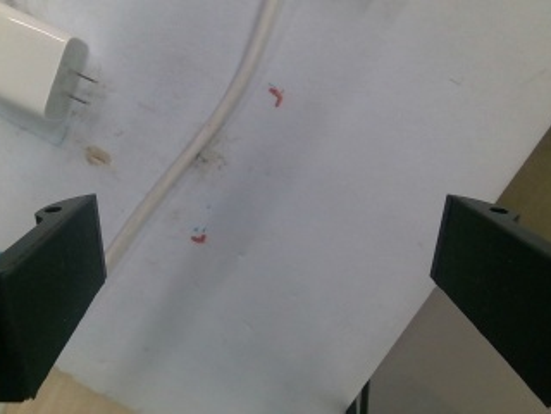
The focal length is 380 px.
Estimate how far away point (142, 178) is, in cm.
22.7
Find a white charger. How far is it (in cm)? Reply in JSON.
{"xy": [24, 57], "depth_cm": 19.3}
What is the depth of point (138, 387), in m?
0.25
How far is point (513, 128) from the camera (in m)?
0.21
